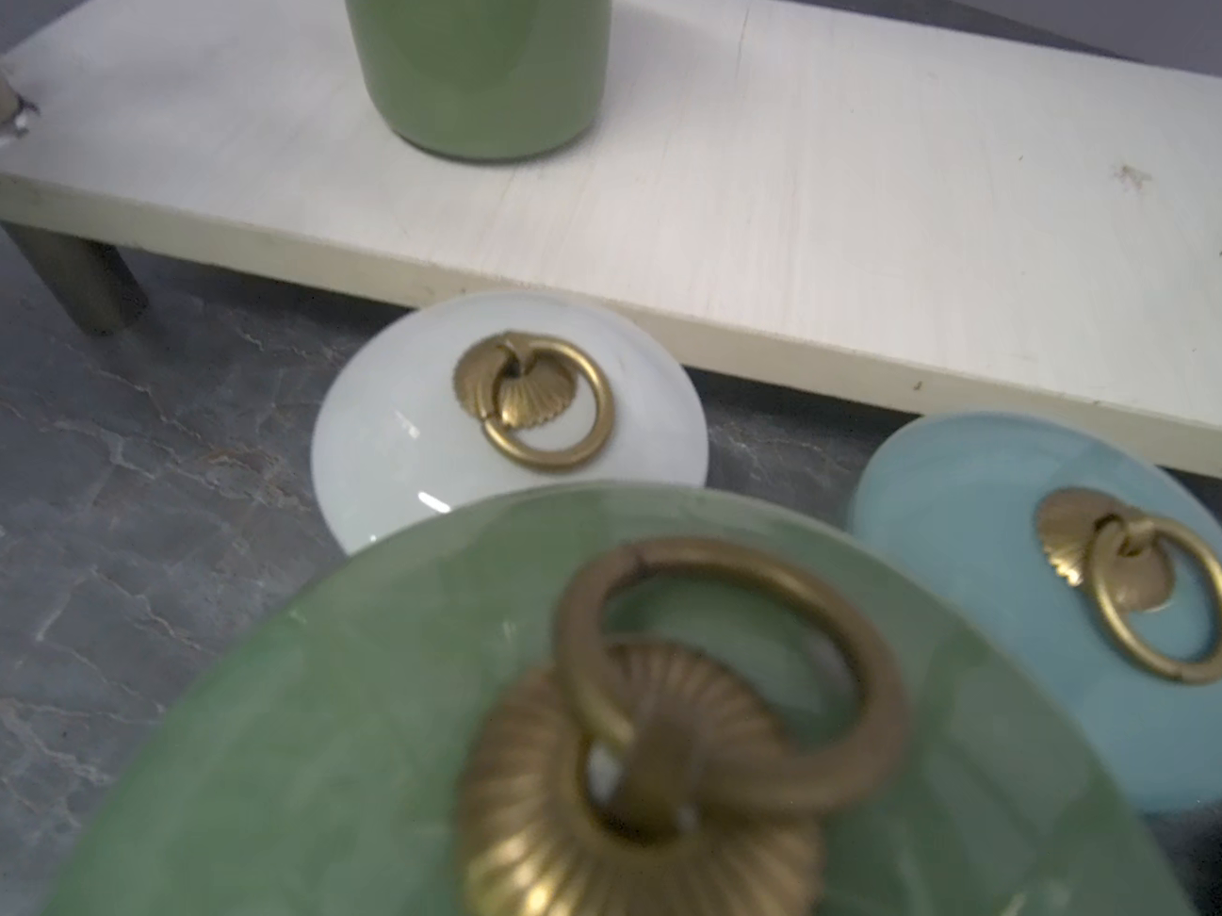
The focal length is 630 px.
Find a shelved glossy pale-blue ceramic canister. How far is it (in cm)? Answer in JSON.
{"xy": [1050, 533], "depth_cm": 10.6}
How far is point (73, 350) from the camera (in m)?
0.225
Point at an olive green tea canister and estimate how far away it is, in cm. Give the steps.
Position in the image: (479, 35)
Edge pixels: (360, 59), (606, 59)
Apparent span = 606 - 360 = 246 px
Physical span ≈ 6.9 cm
Depth = focal length * physical span / apparent span = 630 * 6.9 / 246 = 17.7 cm
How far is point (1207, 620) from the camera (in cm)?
10.0
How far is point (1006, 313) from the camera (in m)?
0.172
